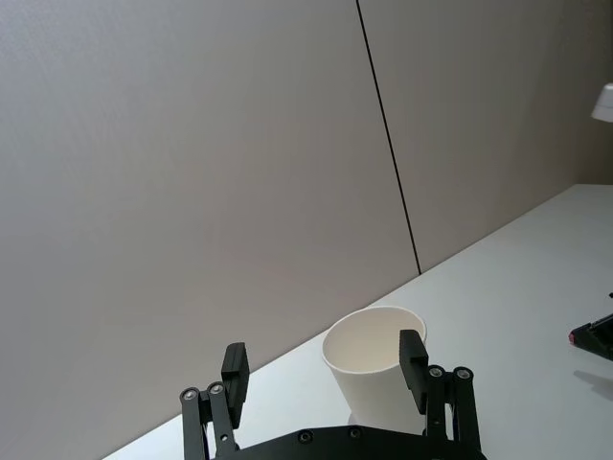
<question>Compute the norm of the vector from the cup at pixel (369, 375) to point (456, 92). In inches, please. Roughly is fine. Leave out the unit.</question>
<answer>19</answer>
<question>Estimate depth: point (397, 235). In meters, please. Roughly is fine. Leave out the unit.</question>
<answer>0.58</answer>
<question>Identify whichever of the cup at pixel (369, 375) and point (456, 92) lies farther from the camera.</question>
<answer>point (456, 92)</answer>
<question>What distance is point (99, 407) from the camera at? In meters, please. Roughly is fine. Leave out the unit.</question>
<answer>0.41</answer>
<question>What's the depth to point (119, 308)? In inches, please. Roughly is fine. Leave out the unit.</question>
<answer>16</answer>
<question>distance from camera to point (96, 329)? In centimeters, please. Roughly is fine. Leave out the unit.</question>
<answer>40</answer>
